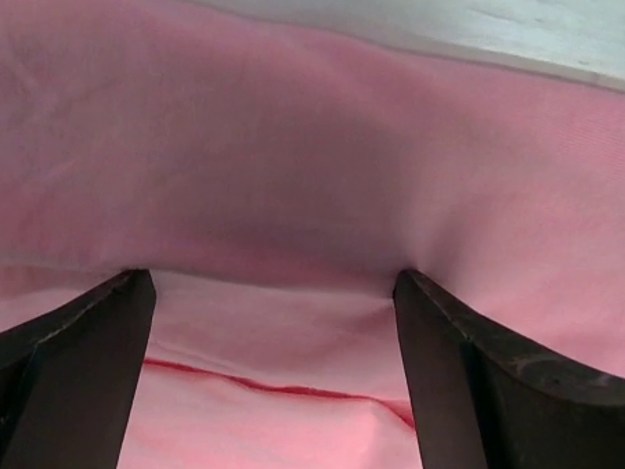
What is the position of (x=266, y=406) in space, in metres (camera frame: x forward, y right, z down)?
(0.181, -0.015, 0.057)

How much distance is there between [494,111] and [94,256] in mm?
99

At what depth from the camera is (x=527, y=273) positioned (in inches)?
5.60

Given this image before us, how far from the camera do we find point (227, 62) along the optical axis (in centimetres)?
10.6

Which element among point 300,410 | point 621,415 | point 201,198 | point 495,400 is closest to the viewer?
point 621,415

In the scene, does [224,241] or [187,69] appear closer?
[187,69]

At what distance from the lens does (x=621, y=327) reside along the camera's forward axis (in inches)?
6.16

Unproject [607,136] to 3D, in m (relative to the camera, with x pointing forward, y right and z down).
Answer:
(0.119, 0.064, -0.021)

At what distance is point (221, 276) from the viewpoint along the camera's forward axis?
0.457 feet

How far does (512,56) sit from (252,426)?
0.143 meters

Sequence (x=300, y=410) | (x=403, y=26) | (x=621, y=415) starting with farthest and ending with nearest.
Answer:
(x=300, y=410)
(x=403, y=26)
(x=621, y=415)

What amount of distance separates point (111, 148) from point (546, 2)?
9.3cm

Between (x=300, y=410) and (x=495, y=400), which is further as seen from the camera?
(x=300, y=410)

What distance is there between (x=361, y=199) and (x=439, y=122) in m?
0.025

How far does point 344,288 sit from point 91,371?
0.066 m

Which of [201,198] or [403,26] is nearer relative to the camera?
[403,26]

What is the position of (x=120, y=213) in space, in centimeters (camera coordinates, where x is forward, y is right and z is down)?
(12.7, -4.5, -0.5)

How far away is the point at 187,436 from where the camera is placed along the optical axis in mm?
192

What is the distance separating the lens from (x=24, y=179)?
121 mm

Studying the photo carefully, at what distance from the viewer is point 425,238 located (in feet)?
0.440

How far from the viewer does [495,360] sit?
0.282 ft

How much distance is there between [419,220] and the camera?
131 mm

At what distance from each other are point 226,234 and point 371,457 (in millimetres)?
112
